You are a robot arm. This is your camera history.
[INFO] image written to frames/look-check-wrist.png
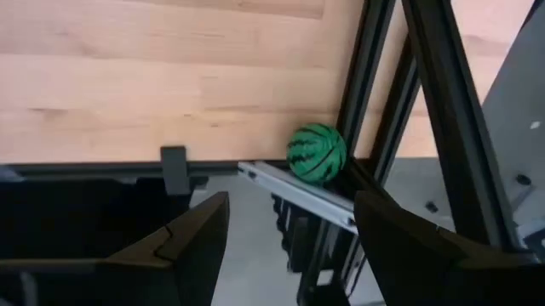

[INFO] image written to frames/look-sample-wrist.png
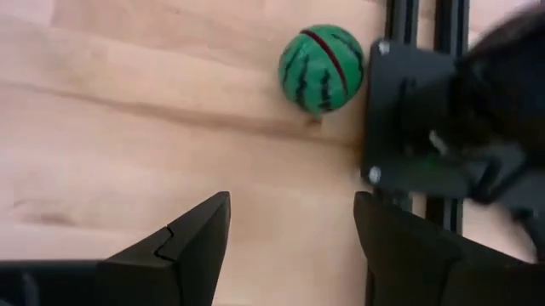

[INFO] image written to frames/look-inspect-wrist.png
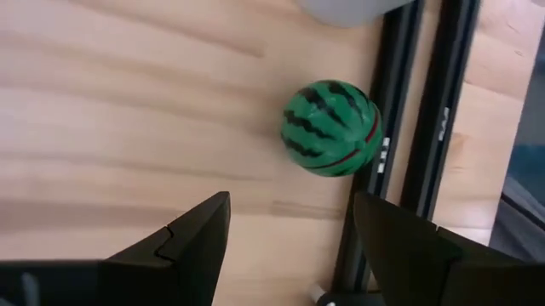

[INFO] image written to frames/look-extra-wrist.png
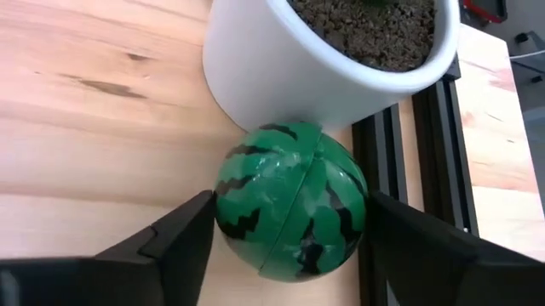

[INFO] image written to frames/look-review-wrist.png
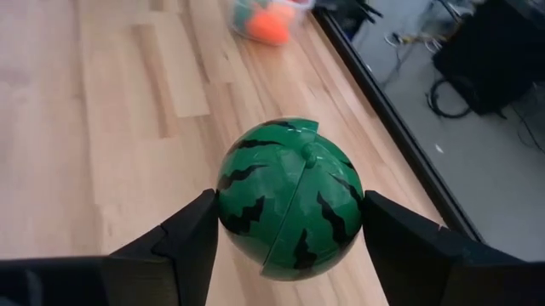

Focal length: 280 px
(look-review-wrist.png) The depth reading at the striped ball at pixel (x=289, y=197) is 3.5in.
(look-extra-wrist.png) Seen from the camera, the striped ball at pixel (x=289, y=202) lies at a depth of 3.5in.
